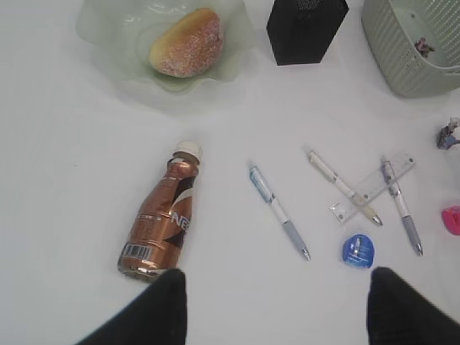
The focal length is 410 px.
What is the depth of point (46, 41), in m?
0.541
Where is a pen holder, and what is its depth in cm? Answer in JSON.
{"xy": [302, 27], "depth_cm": 55.4}
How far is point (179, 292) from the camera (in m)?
0.108
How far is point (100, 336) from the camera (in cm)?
8.3
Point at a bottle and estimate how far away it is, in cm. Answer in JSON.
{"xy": [150, 252], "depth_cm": 41.8}
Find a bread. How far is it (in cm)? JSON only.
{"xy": [190, 46], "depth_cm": 52.3}
